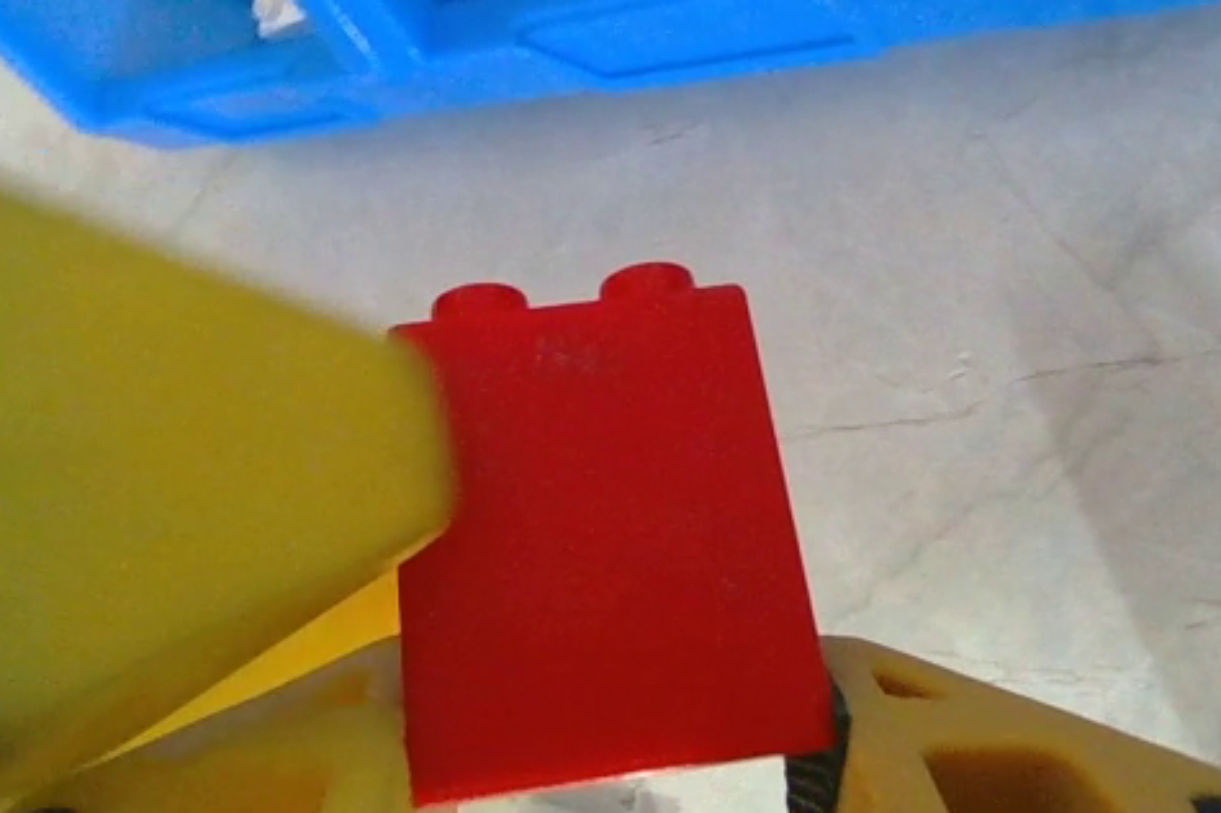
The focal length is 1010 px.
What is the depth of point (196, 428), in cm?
6.2
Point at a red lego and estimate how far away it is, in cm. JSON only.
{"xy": [587, 549], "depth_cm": 8.1}
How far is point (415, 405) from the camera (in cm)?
7.7
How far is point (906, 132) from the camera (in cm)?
22.5
